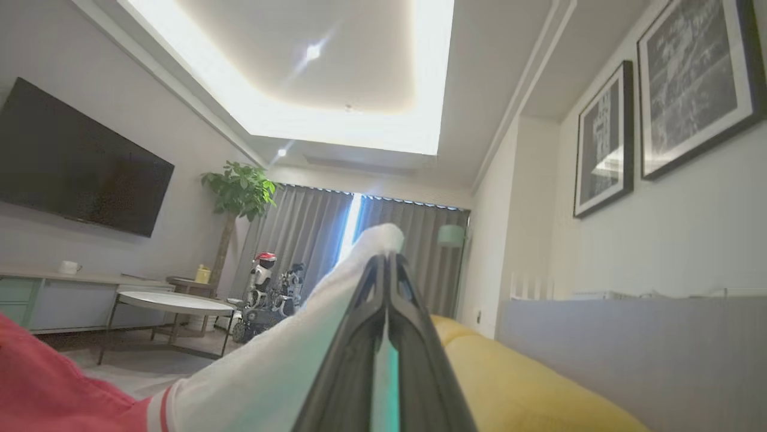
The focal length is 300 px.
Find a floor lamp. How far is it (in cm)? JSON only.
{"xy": [450, 234], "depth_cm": 339.0}
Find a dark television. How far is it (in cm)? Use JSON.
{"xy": [78, 162], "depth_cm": 200.9}
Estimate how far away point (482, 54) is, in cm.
195.6
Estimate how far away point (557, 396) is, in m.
0.523
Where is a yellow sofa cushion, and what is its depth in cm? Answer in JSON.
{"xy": [527, 383], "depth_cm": 58.9}
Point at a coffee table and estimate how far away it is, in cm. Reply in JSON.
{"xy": [174, 302], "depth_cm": 203.9}
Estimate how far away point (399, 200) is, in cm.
410.5
